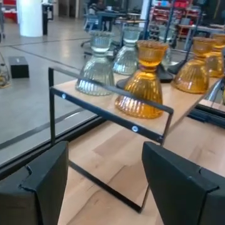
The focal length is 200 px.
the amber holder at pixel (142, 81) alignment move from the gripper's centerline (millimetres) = right: 64, up: 3
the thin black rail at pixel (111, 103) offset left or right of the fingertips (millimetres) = right: 24
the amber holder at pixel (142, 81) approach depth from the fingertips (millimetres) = 178
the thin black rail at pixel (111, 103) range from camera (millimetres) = 305
